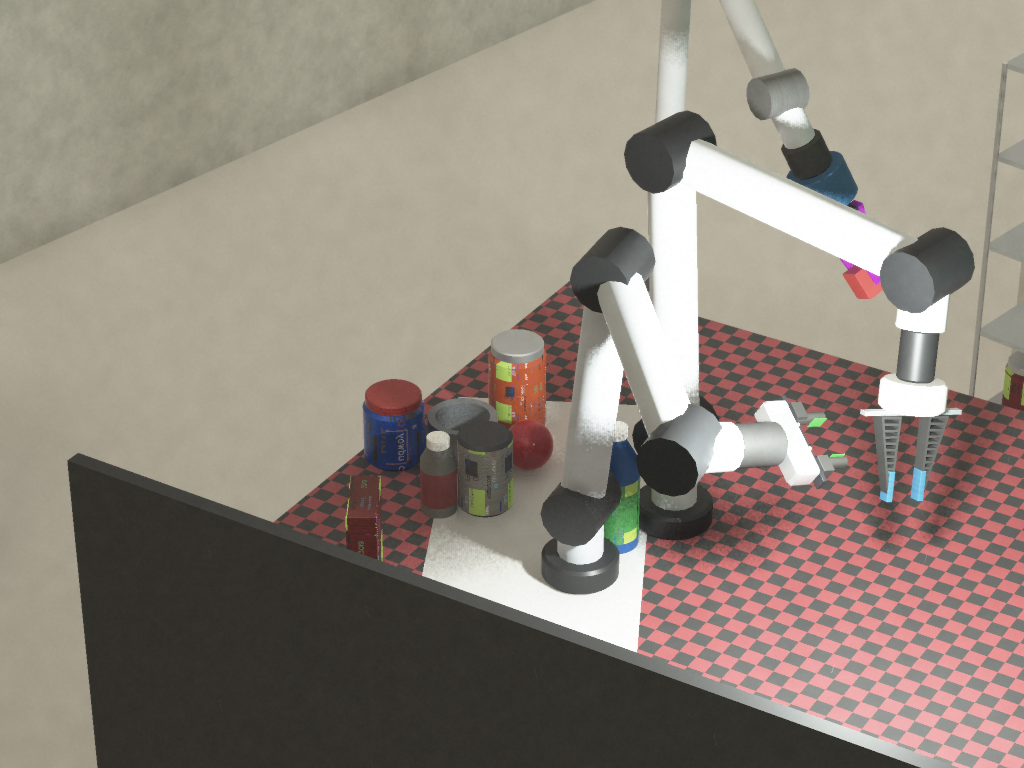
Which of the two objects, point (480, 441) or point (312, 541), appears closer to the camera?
point (312, 541)

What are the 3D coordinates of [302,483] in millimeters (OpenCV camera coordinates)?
(-398, 189, 5192)

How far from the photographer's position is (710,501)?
141.64 inches

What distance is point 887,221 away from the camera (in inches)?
240.68

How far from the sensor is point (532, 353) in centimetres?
373.2

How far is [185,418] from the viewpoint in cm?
539.3

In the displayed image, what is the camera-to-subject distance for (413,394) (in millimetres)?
3698

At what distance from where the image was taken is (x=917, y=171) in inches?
249.10

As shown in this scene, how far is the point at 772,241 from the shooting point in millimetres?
6031

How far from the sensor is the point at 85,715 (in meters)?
4.581

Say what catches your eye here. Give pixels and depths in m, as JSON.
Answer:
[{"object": "bottle", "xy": [438, 477], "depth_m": 3.590}, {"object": "jar", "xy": [393, 425], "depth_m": 3.679}]

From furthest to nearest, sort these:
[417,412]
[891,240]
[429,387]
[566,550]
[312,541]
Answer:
[429,387]
[417,412]
[566,550]
[891,240]
[312,541]

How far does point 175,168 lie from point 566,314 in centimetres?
233.7

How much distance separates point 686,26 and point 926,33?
10.956 ft

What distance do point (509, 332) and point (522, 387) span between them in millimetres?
84

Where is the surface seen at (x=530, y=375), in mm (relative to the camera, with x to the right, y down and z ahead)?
(25, -12, 3743)

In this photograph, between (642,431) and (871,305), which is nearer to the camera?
(642,431)

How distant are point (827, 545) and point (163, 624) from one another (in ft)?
2.929
